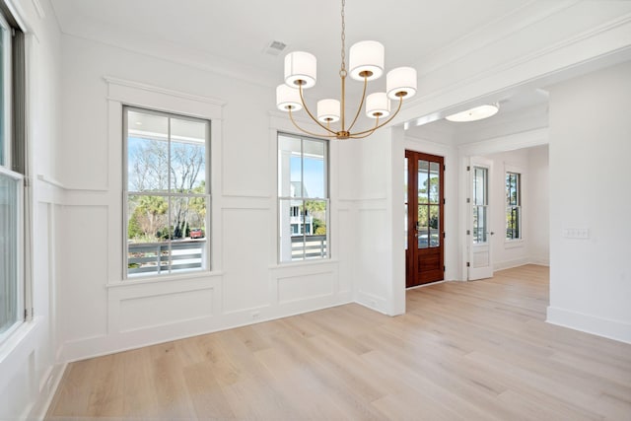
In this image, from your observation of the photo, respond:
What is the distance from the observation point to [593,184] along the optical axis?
3.36 metres

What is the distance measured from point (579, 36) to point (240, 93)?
10.4ft

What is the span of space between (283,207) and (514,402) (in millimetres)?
2909

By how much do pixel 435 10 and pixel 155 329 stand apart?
3.95 metres

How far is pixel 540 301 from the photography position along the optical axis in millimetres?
4469

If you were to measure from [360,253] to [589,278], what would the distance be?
264 cm

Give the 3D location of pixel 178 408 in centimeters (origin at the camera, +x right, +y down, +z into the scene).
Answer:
(-92, 134, 203)

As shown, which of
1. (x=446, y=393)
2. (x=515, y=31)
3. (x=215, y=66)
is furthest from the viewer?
(x=215, y=66)

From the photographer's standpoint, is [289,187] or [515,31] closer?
[515,31]

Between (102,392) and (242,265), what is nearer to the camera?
(102,392)

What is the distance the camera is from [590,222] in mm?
3379

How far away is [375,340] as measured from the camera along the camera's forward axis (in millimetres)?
3129

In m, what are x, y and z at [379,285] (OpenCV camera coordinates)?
(0.87, 1.03, 4.11)

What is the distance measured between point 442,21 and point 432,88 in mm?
751

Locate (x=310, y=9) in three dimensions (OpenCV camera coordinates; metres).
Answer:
(-0.05, -1.70, 2.53)

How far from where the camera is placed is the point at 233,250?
137 inches

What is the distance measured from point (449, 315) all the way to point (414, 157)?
2802mm

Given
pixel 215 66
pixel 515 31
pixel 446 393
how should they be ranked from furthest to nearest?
pixel 215 66, pixel 515 31, pixel 446 393

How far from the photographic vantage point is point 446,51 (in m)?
3.11

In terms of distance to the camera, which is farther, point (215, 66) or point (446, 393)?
point (215, 66)

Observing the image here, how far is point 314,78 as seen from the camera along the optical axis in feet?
6.56

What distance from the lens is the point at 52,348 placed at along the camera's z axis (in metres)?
2.26

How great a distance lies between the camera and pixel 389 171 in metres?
3.96
